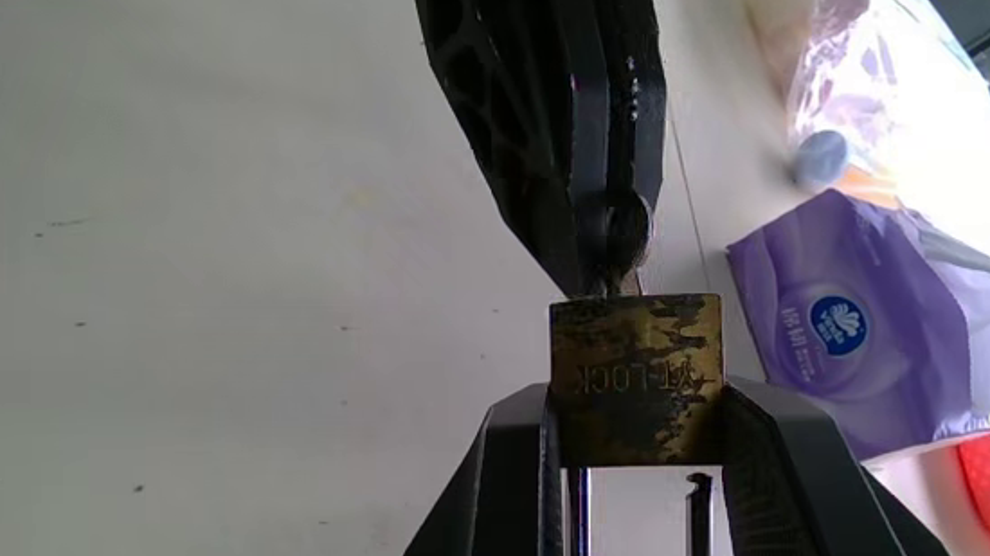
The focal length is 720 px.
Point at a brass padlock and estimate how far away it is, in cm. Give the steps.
Pixel: (639, 371)
Endpoints: (551, 383), (722, 378)
Size in pixels = sqrt((722 - 551)^2 + (383 - 378)^2) = 171 px
True size ≈ 2.3 cm
Depth = focal length * true size / size in pixels = 720 * 2.3 / 171 = 9.7 cm
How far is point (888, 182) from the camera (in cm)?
37.9
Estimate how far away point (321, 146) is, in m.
0.21
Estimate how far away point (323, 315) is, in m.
0.19
